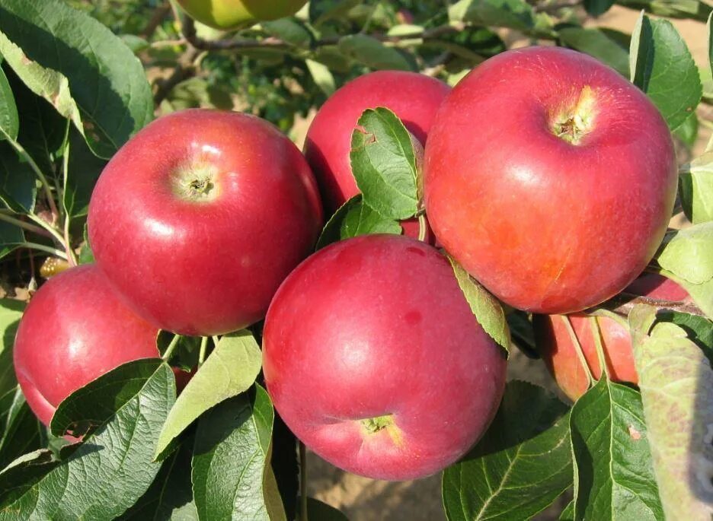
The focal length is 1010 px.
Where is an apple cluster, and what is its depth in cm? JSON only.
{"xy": [375, 292], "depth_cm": 30.9}
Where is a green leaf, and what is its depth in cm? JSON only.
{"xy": [513, 460], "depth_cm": 37.2}
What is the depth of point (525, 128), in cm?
29.9
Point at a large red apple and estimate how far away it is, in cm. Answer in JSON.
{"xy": [550, 179], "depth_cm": 29.2}
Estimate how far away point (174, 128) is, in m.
0.337
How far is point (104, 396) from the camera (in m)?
0.345
